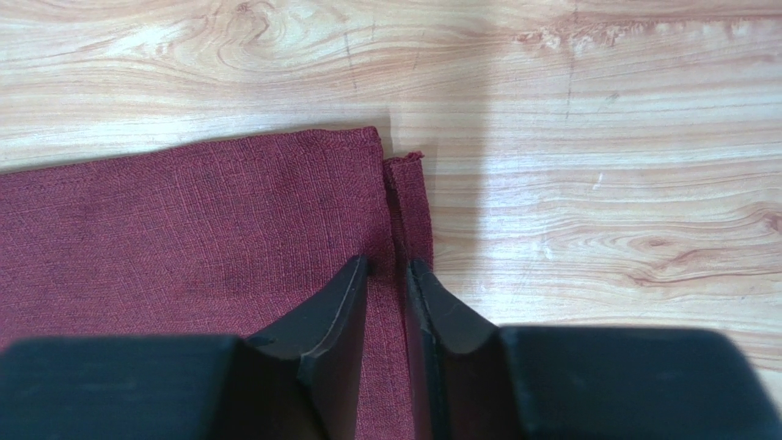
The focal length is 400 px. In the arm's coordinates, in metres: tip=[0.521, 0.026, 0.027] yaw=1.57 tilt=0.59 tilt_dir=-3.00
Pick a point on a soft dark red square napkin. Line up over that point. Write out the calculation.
Soft dark red square napkin: pixel (180, 240)
Spot straight below the gripper: (384, 263)
Gap right in the picture ~ -0.083 m
Gap up in the picture ~ 0.007 m
Picture right, in the arm's axes = (cos(yaw), sin(yaw)) = (cos(1.57), sin(1.57)) = (0.001, 1.000)
Picture up, in the arm's axes = (-sin(yaw), cos(yaw)) = (-1.000, 0.001)
Move = gap right * picture right + gap up * picture up = -0.083 * (0.001, 1.000) + 0.007 * (-1.000, 0.001) = (-0.007, -0.083) m
New position = tip + move = (0.521, 0.026) + (-0.007, -0.083) = (0.514, -0.057) m
Length of the move = sqrt((-0.007)**2 + (-0.083)**2) = 0.083 m
Already lined up (within 0.02 m)? 0.083 >= 0.02, so no
